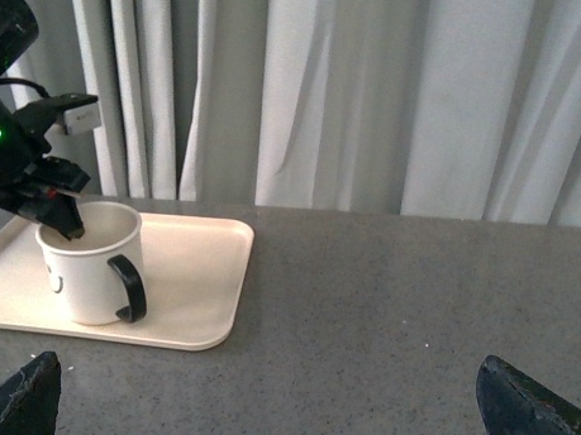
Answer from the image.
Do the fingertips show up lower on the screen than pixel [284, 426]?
no
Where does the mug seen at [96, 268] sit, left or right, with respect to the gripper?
left
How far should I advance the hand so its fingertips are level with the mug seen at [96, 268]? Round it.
approx. 0.29 m
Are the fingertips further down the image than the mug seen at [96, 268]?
yes
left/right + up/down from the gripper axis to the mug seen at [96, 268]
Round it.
left: 0.12 m / down: 0.15 m
